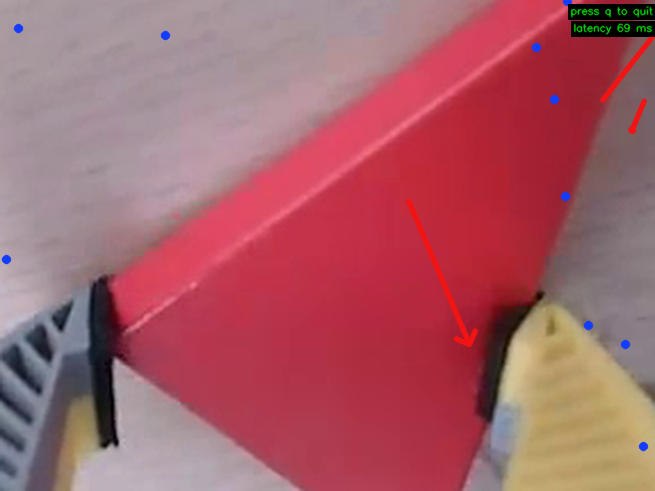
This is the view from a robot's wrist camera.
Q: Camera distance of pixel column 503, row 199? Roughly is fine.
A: Around 11 centimetres.
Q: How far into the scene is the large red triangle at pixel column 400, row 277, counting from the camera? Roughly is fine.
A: 12 centimetres, roughly.
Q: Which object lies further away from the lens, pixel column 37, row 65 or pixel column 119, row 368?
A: Farther: pixel column 119, row 368
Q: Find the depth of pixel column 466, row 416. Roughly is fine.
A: The camera is 14 centimetres from pixel column 466, row 416.
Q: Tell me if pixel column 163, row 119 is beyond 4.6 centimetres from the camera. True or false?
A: true
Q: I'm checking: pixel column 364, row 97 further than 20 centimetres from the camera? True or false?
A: false
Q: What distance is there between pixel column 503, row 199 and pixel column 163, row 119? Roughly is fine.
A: I'd say 4 centimetres.
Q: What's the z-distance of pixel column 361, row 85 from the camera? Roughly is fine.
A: Somewhere near 10 centimetres.
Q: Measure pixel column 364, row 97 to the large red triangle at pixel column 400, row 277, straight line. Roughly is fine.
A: I'd say 2 centimetres.
